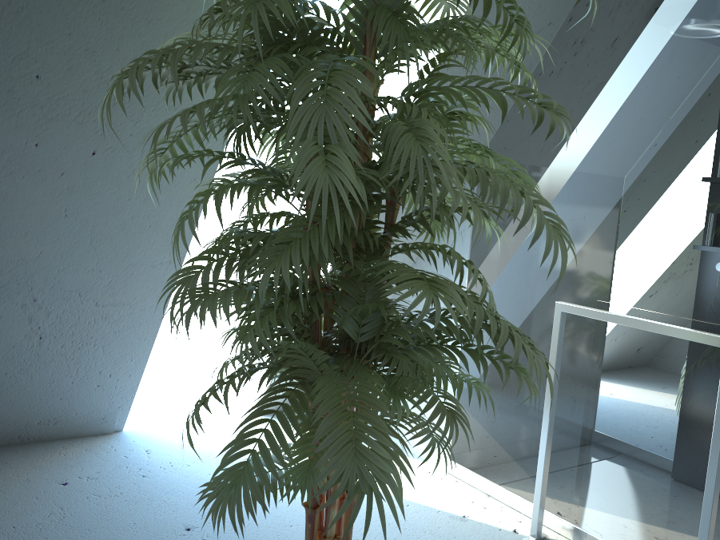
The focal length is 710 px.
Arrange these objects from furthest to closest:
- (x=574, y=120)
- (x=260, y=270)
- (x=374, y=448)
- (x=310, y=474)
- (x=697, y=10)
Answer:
(x=574, y=120) > (x=697, y=10) > (x=310, y=474) > (x=260, y=270) > (x=374, y=448)

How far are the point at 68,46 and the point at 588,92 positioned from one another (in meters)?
1.69

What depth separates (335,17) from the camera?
5.34ft

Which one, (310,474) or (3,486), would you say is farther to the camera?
(3,486)

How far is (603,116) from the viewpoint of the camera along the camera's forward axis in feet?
8.00

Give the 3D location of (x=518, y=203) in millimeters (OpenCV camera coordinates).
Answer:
(293, -124, 1308)

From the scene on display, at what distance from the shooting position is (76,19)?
187 centimetres

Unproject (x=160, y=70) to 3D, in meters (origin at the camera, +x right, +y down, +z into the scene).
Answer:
(-0.41, -0.41, 1.46)

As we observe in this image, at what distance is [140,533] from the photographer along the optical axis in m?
2.36

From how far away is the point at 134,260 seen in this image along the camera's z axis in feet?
8.41

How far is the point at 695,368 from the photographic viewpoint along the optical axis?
2159 millimetres

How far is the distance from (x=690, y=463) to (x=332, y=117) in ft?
5.48

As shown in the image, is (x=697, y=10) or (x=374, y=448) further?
(x=697, y=10)

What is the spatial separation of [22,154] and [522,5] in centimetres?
170

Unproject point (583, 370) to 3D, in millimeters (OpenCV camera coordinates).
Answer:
(794, 356, 2501)

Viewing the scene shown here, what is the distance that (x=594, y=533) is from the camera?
2.46m

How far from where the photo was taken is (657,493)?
7.43ft

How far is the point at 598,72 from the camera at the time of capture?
2.46 meters

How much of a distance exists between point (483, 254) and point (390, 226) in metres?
1.40

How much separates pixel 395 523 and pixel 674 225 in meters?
1.41

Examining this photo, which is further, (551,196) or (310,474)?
(551,196)

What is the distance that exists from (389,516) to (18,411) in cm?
155

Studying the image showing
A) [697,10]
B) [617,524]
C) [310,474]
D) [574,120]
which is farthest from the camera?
[574,120]
